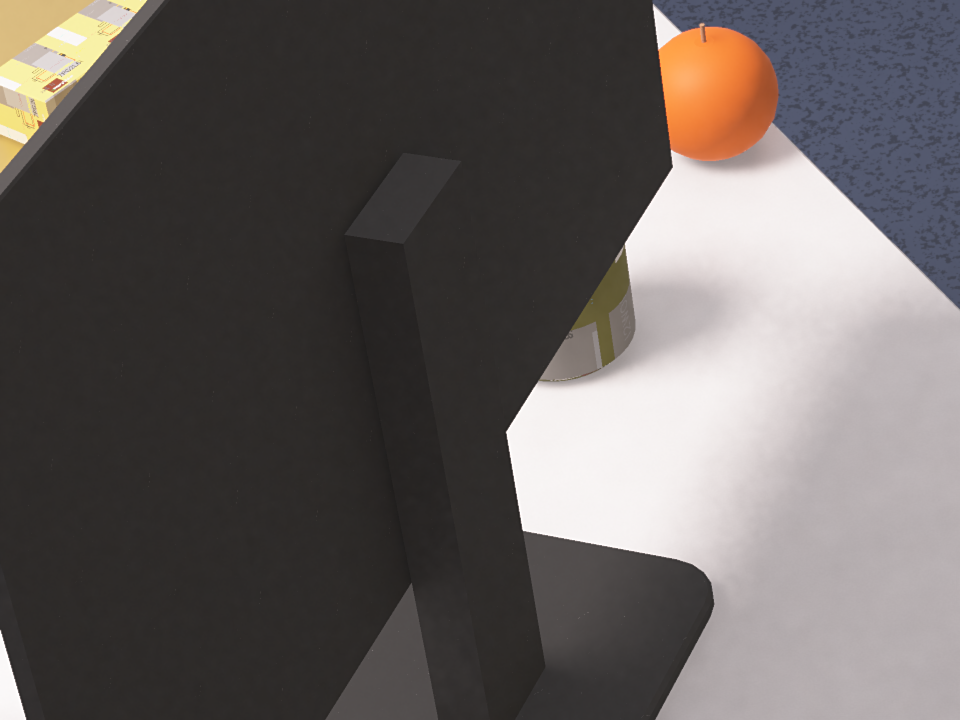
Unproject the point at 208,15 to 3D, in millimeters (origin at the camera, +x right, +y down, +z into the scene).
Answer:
(-94, -120, 1273)

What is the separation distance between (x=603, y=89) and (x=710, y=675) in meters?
0.26

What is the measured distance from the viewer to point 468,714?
1544mm

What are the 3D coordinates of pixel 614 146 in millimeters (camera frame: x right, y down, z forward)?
(60, -96, 1644)

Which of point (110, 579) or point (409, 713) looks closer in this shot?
point (110, 579)

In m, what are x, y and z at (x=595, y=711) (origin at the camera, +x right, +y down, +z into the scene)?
(0.049, 0.150, 1.564)

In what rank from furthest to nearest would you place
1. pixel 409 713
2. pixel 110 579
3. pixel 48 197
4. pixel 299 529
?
pixel 409 713 → pixel 299 529 → pixel 110 579 → pixel 48 197

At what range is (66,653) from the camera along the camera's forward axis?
4.100ft

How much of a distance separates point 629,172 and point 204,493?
40.2cm

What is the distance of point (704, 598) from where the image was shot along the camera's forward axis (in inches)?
63.43

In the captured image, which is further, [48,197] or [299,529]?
[299,529]

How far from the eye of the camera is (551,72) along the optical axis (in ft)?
5.13

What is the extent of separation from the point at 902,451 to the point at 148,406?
51.5cm

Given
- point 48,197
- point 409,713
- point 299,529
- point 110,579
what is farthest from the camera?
point 409,713

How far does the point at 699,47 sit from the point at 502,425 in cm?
40.9

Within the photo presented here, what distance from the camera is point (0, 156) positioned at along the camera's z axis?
1977mm

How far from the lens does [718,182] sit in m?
1.87

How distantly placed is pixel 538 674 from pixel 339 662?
0.15 m

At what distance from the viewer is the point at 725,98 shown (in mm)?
1844

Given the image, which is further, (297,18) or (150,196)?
(297,18)

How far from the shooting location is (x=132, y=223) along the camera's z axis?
124.6cm

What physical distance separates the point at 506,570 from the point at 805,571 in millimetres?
167

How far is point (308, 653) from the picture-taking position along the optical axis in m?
1.43
